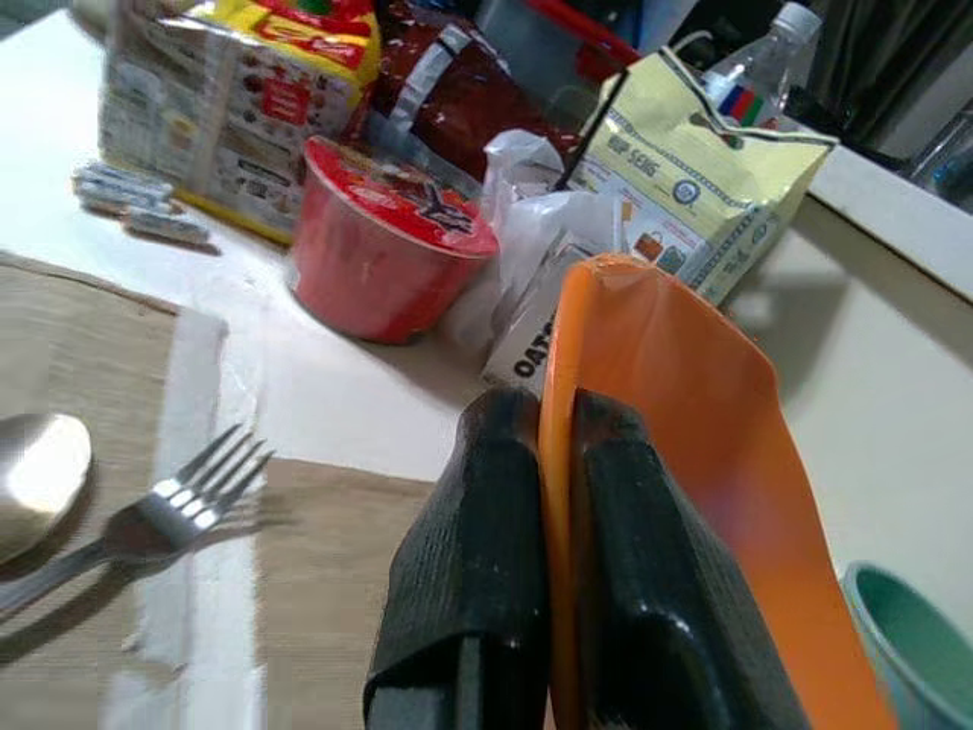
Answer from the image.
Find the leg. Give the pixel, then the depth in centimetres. not in this picture
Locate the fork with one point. column 154, row 519
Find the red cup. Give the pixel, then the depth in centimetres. column 388, row 245, 32 cm
